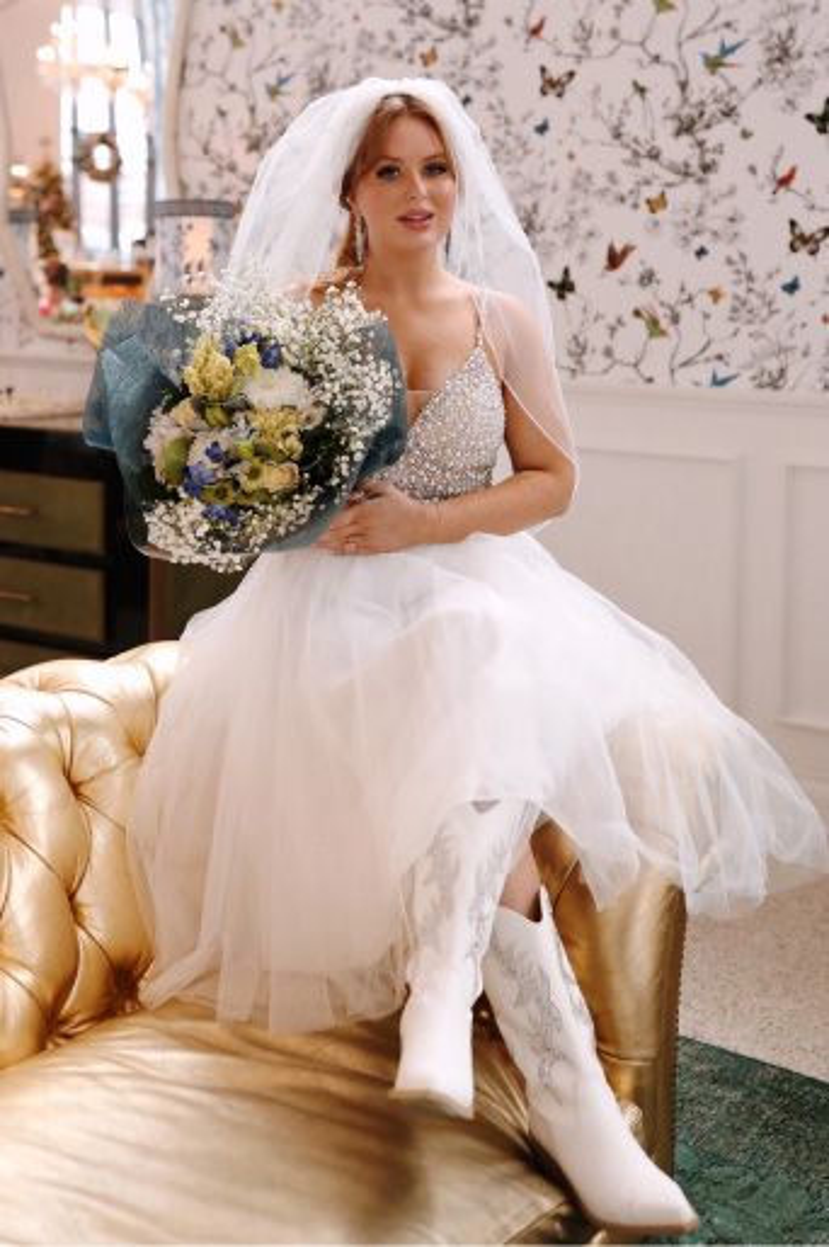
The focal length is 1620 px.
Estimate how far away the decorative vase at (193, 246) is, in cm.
441.0
